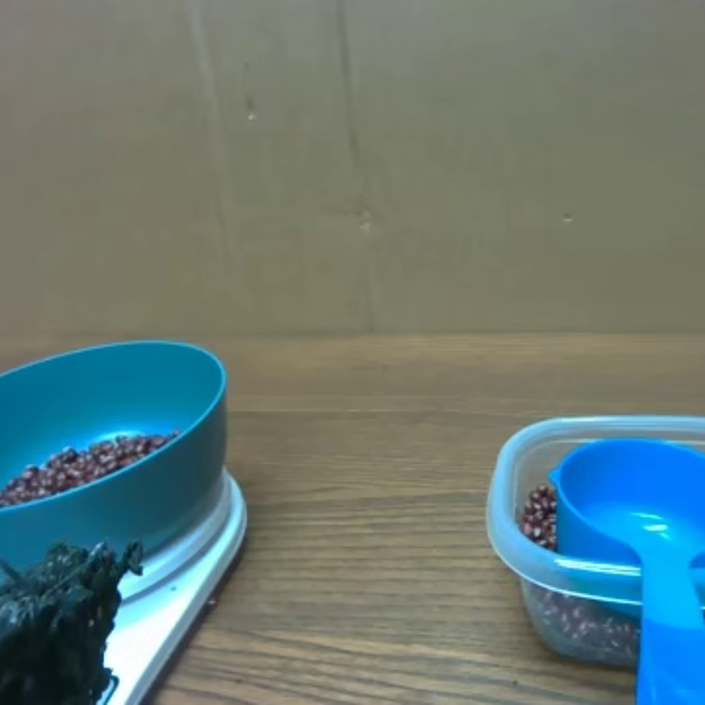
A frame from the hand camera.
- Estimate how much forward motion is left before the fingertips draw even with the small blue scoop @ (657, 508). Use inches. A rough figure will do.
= 7
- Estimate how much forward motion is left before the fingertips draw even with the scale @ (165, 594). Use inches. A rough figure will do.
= 7
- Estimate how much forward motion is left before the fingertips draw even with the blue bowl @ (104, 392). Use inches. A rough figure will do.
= 11
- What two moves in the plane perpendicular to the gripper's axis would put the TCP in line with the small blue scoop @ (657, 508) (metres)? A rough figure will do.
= right: 0.11 / down: 0.13
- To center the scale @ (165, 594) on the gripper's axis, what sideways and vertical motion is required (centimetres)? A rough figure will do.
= left: 14 / down: 17
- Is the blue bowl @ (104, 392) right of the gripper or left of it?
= left
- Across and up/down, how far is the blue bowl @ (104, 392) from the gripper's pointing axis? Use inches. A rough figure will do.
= left: 8 / down: 5
